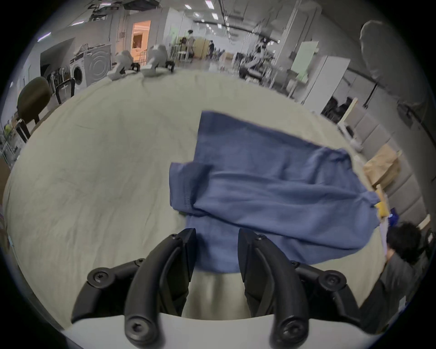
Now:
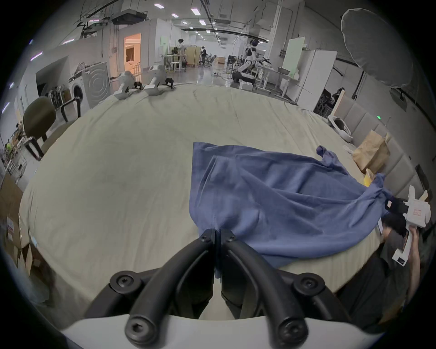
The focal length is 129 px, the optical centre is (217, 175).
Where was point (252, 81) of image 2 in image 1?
[259, 79]
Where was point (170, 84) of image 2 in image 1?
[171, 67]
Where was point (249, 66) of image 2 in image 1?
[257, 64]
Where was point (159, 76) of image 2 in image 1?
[158, 56]
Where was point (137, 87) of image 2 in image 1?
[134, 69]
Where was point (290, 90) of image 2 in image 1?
[297, 92]
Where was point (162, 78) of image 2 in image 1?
[163, 59]
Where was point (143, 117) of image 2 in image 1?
[128, 98]
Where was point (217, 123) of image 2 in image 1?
[219, 109]
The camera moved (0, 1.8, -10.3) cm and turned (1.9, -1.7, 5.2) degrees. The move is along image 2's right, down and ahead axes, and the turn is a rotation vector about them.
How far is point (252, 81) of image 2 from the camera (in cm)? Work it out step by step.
In image 1: (259, 79)
Lens distortion: too large to triangulate
Depth ≈ 309.3 cm
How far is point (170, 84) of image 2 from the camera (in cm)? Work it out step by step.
In image 1: (171, 67)
Lens distortion: too large to triangulate
Depth ≈ 67.3 cm
